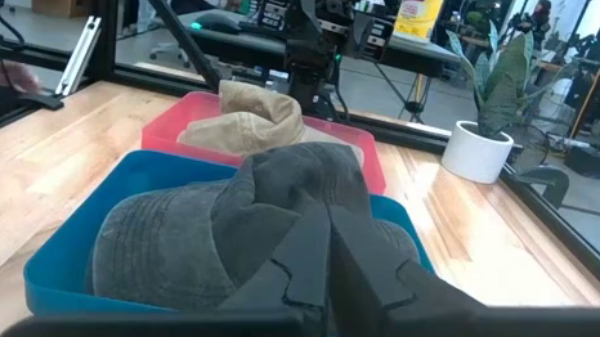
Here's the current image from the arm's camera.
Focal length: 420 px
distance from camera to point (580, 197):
326 cm.
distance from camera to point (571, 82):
404 cm.
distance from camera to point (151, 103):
68 cm.
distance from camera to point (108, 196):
31 cm.
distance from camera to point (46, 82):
67 cm.
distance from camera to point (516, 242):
53 cm.
